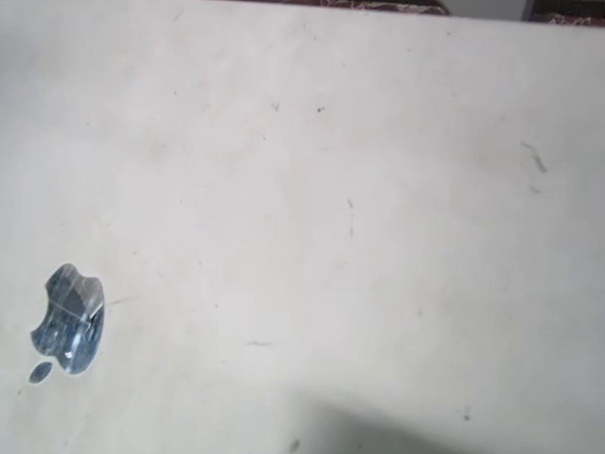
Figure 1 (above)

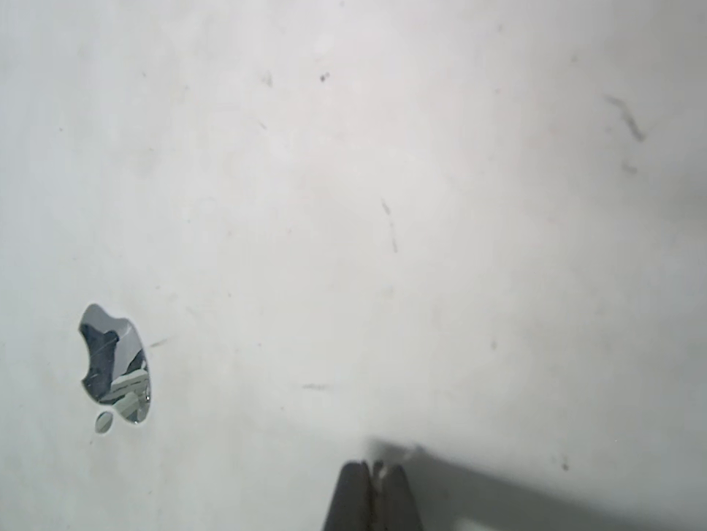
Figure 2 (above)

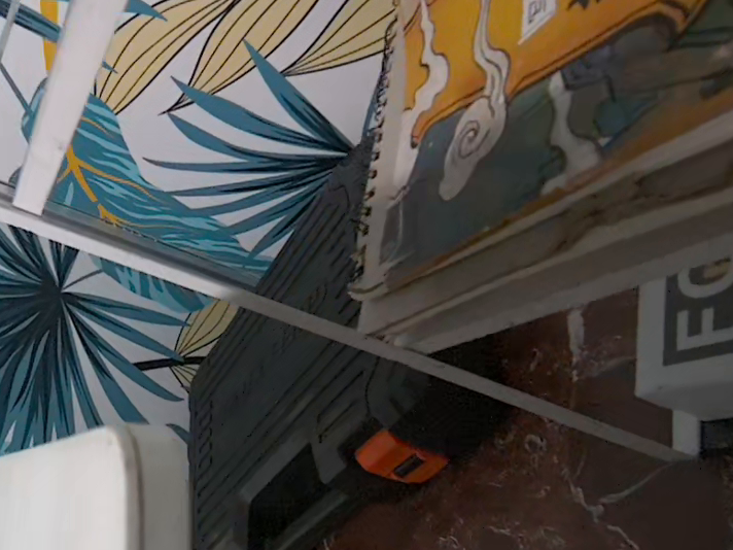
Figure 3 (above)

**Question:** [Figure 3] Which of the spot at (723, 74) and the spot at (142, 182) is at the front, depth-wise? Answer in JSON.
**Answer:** {"result": "spot at (723, 74)"}

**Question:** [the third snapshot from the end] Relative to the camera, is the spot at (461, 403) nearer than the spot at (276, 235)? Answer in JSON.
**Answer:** {"result": true}

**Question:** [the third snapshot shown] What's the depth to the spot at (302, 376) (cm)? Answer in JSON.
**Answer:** {"result_cm": 59.9}

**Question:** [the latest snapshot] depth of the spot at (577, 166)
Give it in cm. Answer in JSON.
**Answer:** {"result_cm": 22.1}

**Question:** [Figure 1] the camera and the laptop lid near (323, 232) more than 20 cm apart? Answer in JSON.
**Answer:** {"result": false}

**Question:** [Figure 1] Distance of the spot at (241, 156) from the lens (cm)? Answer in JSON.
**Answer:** {"result_cm": 14.0}

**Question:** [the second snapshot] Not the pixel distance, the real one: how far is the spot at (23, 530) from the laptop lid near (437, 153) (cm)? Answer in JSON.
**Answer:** {"result_cm": 19.7}

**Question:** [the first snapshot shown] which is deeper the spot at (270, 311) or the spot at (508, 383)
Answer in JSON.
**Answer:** {"result": "spot at (270, 311)"}

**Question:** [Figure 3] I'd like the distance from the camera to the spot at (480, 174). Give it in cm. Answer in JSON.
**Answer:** {"result_cm": 25.3}

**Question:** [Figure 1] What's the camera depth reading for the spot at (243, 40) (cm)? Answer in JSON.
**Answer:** {"result_cm": 14.8}

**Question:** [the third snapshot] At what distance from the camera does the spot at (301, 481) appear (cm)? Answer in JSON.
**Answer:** {"result_cm": 59.1}

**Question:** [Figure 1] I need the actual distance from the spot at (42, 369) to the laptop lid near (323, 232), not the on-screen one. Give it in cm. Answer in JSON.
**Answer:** {"result_cm": 10.1}

